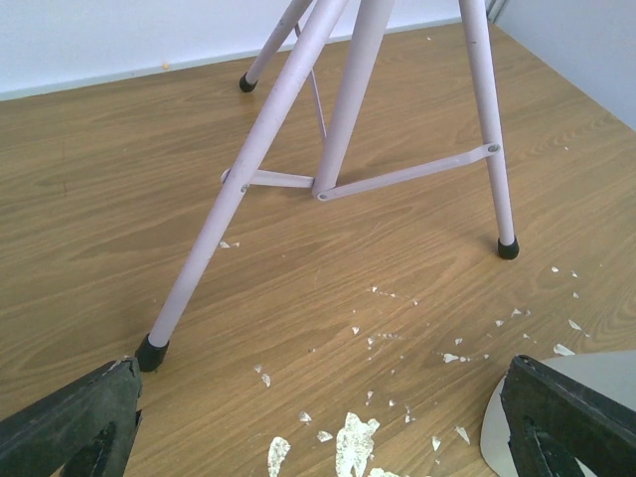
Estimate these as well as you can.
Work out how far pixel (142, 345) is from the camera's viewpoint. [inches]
About 10.5 inches.
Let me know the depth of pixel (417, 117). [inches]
About 20.0 inches.
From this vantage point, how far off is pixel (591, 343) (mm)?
About 363 millimeters.
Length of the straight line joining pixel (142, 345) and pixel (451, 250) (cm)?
About 29.3 centimeters.
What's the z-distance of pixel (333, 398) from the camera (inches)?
About 11.6 inches.
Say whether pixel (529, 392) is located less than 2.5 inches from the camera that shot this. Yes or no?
No.
